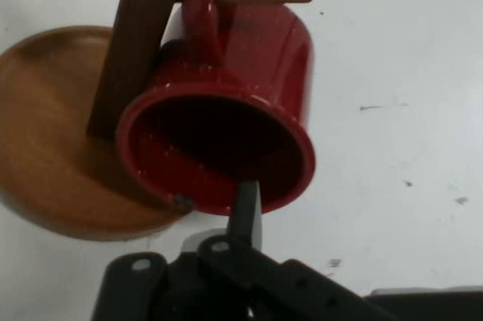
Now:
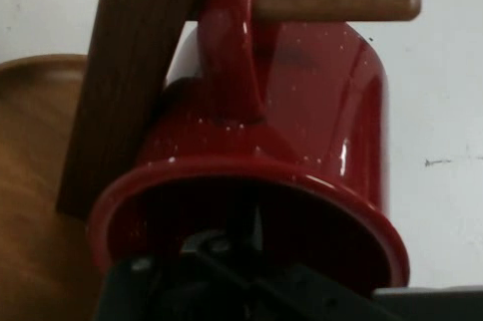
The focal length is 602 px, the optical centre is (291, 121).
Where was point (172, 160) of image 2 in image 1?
[168, 85]
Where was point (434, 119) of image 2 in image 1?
[369, 75]
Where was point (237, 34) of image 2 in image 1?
[205, 11]
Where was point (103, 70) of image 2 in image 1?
[123, 33]
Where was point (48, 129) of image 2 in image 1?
[76, 78]
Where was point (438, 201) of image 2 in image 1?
[368, 137]
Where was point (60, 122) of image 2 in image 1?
[84, 73]
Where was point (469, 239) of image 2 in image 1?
[390, 164]
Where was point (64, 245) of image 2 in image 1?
[93, 156]
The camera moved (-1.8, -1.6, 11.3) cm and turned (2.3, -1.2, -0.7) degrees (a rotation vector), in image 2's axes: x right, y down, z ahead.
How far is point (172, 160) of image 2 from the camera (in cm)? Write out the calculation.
Same point in image 1: (168, 85)
Lens distortion: small
Without the rotation = (168, 85) rotated by (-2.3, 1.2, 0.7) degrees = (182, 108)
Shift in y = 108 - 160 = -52 px
Pixels from centre = 108 - 121 = -13 px
Depth = (focal length * move down - pixels from centre * move ahead) / shift = (602 * (-1.6) - (-13) * 11.3) / (-52) = (-963.2 - (-146.9)) / (-52) = -816.3 / (-52) = 15.7 cm
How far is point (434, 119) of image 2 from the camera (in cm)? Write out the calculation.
Same point in image 1: (369, 75)
Lens distortion: small
Without the rotation = (369, 75) rotated by (-2.3, 1.2, 0.7) degrees = (382, 100)
Shift in x = 382 - 434 = -52 px
Pixels from centre = 382 - 291 = 91 px
Depth = (focal length * move right - pixels from centre * move ahead) / shift = (602 * (-1.8) - 91 * 11.3) / (-52) = (-1083.6 - 1028.3) / (-52) = -2111.9 / (-52) = 40.6 cm
